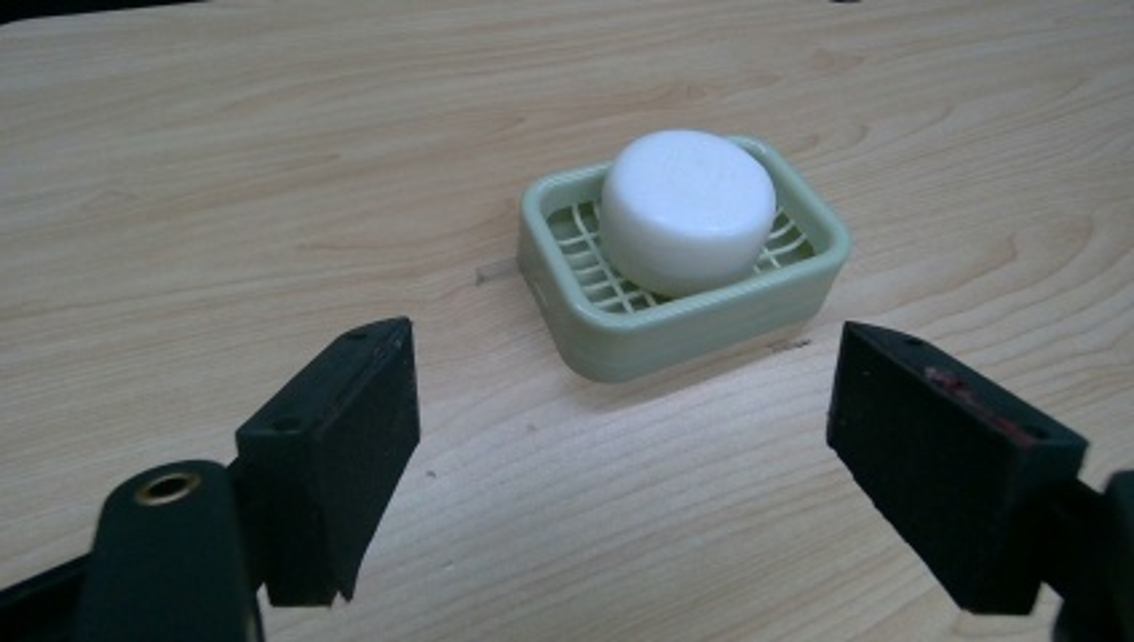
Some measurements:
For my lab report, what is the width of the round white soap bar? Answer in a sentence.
The width across the round white soap bar works out to 6.4 centimeters.

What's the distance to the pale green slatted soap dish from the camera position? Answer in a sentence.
In camera coordinates, the pale green slatted soap dish has a depth of 21.4 centimeters.

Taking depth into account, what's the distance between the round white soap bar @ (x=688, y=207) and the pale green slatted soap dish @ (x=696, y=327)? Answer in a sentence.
The actual distance between the round white soap bar and the pale green slatted soap dish is close to 4.4 centimeters.

